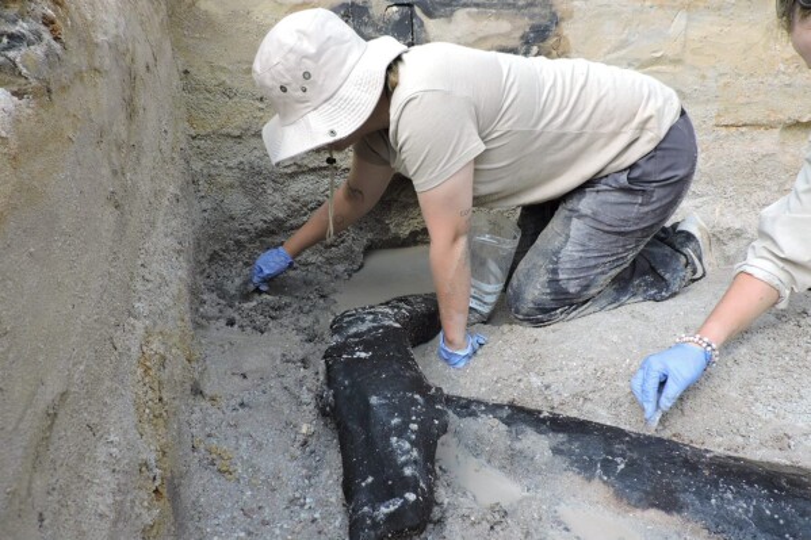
Query: Which one is less deep in the scene, the gray work trousers seen at x=607, y=238 or the blue latex glove seen at x=669, y=374?
[A] the gray work trousers [B] the blue latex glove
Result: B
Query: Distance from camera: which is greater, the wide-brim sun hat seen at x=318, y=80 or the point at x=544, y=48?
[A] the point at x=544, y=48 [B] the wide-brim sun hat seen at x=318, y=80
Result: A
Query: What's the depth of the beige t-shirt seen at x=517, y=122 in this frame?
[A] 3.84 metres [B] 7.87 metres [C] 1.87 metres
Result: C
Query: Can you measure the wide-brim sun hat seen at x=318, y=80 to the beige t-shirt seen at x=517, y=122?
[A] 0.82 metres [B] 0.41 metres [C] 0.58 metres [D] 0.29 metres
Result: B
Query: is the point at x=712, y=137 nearer to camera compared to the point at x=360, y=190
[A] Yes [B] No
Result: B
